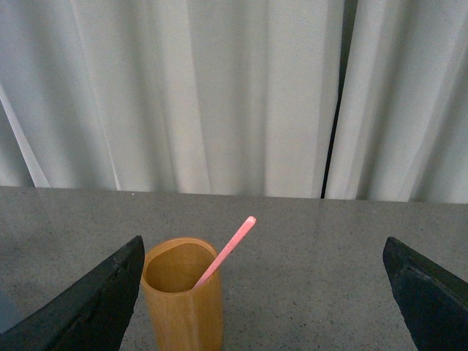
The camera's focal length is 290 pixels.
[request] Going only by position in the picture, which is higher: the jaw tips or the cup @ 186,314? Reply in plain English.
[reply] The jaw tips are higher in the picture.
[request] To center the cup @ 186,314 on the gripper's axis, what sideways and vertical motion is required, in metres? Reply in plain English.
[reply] To center the cup @ 186,314 on the tool axis, the gripper moves 0.05 m to the left and 0.18 m down.
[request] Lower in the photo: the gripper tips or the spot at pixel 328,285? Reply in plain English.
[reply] The spot at pixel 328,285 is lower in the photo.
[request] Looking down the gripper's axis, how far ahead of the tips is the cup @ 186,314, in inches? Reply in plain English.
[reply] The along-axis distance from the fingertips to the cup @ 186,314 works out to 4 in.
